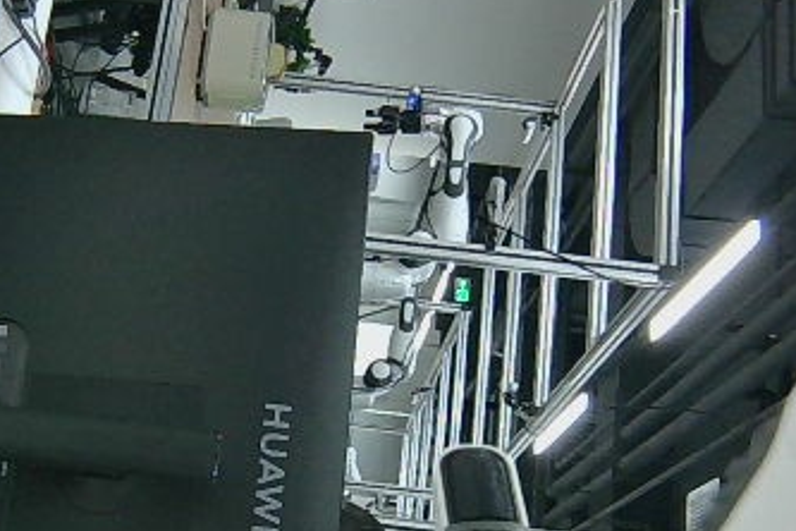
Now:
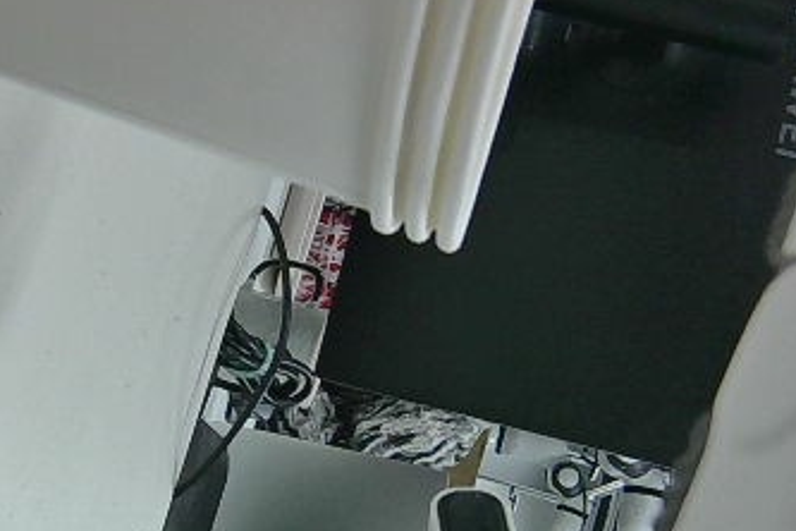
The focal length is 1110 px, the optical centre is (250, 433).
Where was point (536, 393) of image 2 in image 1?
out of view
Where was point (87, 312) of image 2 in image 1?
out of view
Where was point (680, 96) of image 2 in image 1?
[150, 511]
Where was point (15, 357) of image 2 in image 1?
out of view
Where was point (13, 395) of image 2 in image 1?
out of view
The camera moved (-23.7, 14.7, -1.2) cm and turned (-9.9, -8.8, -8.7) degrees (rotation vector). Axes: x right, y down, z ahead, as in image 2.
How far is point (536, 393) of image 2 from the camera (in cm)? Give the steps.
Same point in image 1: out of view, so can't triangulate
Depth ~ 74.0 cm
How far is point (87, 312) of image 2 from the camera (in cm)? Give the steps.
Same point in image 1: out of view, so can't triangulate
Depth ~ 37.1 cm
